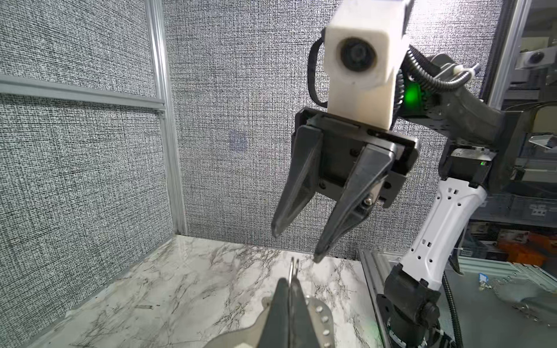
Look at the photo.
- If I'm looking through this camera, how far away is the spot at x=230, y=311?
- Looks like 469 mm.
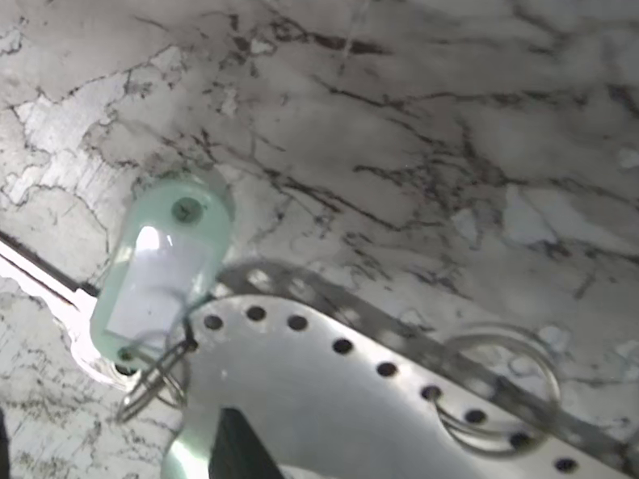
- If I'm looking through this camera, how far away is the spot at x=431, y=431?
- Looks like 141 mm.
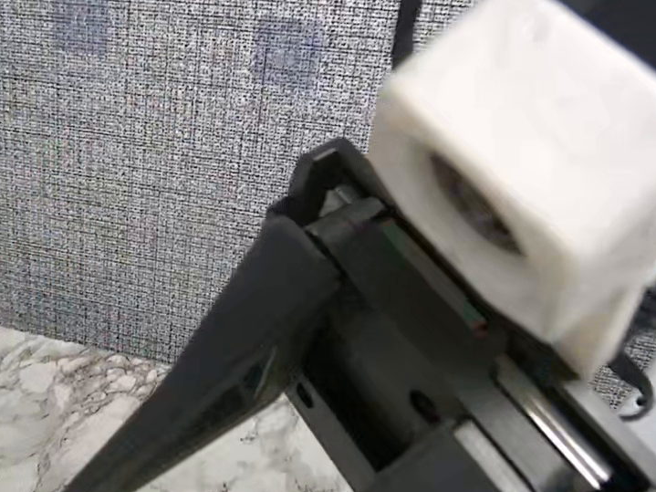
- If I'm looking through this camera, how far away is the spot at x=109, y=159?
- Looks like 687 mm.
